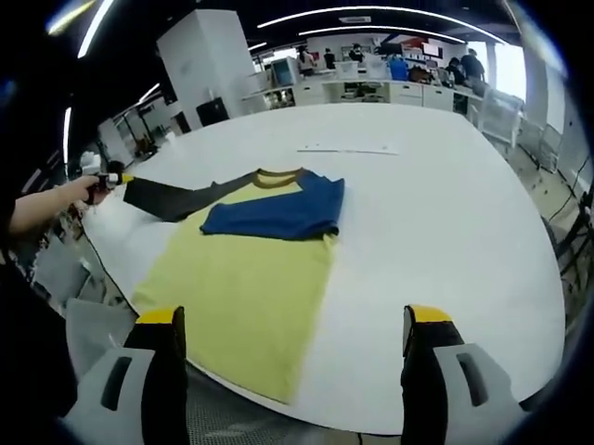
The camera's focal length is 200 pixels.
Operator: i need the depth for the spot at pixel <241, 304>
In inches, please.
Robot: approximately 10.3 in
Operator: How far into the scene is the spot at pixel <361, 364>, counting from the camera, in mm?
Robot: approximately 171 mm
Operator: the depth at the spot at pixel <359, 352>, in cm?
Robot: approximately 18.3 cm
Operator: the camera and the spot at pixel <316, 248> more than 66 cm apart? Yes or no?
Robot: no
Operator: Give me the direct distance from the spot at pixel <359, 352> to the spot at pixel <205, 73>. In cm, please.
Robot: approximately 328.4 cm
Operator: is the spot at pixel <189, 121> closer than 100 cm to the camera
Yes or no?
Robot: no
